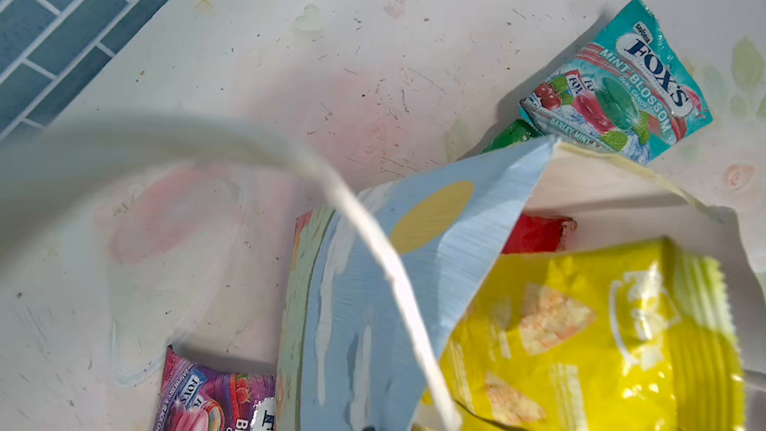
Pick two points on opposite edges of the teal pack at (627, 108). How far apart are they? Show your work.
True span ≈ 12.3 cm
Endpoints: (577, 53), (665, 150)
Span in the image = sqrt((665 - 577)^2 + (150 - 53)^2) = 131 px
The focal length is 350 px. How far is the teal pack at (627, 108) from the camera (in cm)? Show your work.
Distance from the camera = focal length * true span / span in the image = 350 * 12.3 / 131 = 32.9 cm
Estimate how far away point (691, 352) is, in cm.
8.3
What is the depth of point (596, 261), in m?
0.091
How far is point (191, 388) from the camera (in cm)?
34.2
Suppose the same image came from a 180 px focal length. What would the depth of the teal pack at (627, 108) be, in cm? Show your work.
Distance from the camera = focal length * true span / span in the image = 180 * 12.3 / 131 = 16.9 cm
